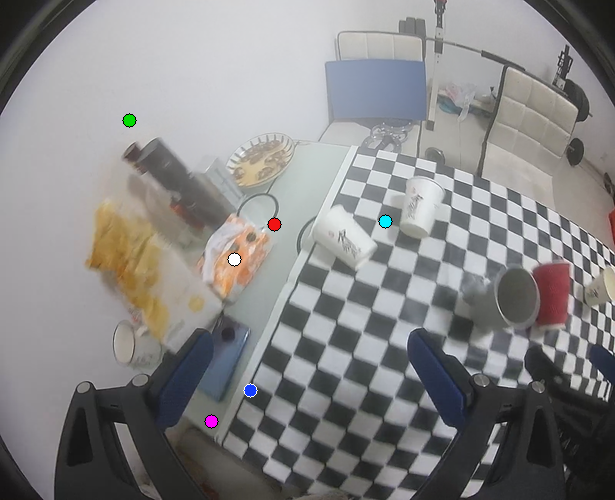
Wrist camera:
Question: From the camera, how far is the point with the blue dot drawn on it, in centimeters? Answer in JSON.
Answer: {"result_cm": 35.5}

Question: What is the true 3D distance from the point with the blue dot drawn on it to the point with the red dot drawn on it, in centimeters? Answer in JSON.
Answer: {"result_cm": 32.2}

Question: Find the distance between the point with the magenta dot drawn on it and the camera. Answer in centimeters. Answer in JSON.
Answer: {"result_cm": 34.4}

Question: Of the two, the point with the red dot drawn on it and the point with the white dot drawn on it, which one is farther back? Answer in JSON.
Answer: {"result": "point with the red dot drawn on it"}

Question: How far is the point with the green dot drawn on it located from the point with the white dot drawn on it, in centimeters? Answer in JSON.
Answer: {"result_cm": 34.2}

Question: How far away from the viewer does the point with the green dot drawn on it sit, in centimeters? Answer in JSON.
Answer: {"result_cm": 27.6}

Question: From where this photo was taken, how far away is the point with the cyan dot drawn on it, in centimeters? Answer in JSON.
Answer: {"result_cm": 41.3}

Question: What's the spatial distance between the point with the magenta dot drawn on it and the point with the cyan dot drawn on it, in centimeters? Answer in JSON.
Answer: {"result_cm": 50.5}

